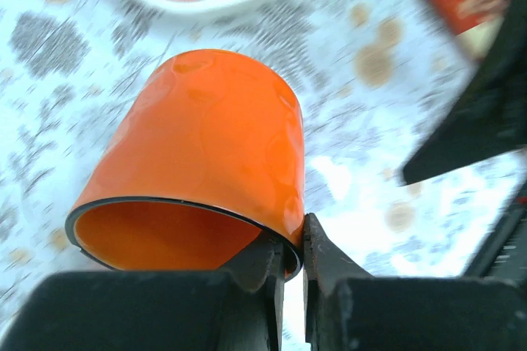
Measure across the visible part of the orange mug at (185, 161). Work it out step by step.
True span ≈ 7.3 cm
Opposite edges: (106, 150), (303, 179)
Apparent span = √((303 − 106)² + (179 − 150)²) = 199 px
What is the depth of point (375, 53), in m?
0.34
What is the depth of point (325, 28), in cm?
33.1
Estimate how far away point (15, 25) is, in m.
0.28
